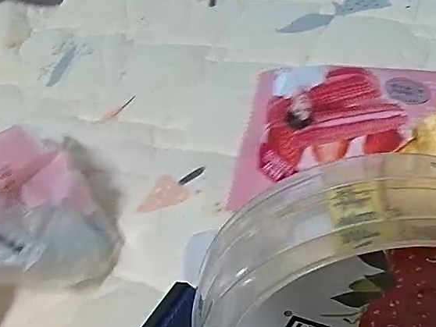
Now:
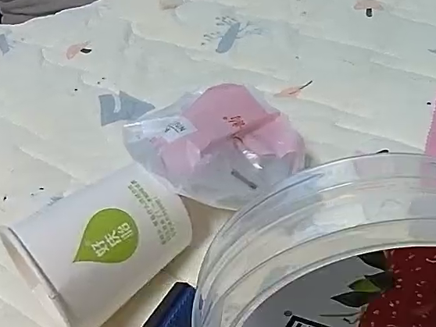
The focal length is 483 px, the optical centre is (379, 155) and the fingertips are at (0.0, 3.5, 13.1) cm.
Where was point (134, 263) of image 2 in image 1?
out of view
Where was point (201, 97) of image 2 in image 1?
out of view
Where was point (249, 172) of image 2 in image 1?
[14, 232]
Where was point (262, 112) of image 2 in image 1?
[34, 155]
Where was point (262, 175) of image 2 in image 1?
[38, 231]
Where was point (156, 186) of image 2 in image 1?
out of view
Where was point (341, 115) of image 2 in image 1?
[157, 133]
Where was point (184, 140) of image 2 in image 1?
out of view
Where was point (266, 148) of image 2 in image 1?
[42, 197]
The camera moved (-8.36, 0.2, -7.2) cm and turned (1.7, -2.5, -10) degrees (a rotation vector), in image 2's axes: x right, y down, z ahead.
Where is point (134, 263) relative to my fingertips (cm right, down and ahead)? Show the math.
Same point in image 1: out of view, so can't triangulate
Depth: about 18.9 cm
Right of the camera: about -10.7 cm
Down from the camera: about 4.7 cm
From the fingertips = (right, down, depth) - fingertips = (-10.7, 4.7, 18.9) - (0.0, 3.5, 13.1) = (-10.7, 1.2, 5.8) cm
Between the fingers? no
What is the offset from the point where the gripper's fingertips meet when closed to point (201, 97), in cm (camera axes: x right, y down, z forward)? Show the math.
Same point in image 1: out of view, so can't triangulate
Depth: about 25.3 cm
Right of the camera: about -9.8 cm
Down from the camera: about -3.2 cm
From the fingertips = (right, down, depth) - fingertips = (-9.8, -3.2, 25.3) - (0.0, 3.5, 13.1) = (-9.8, -6.7, 12.2) cm
Between the fingers? no
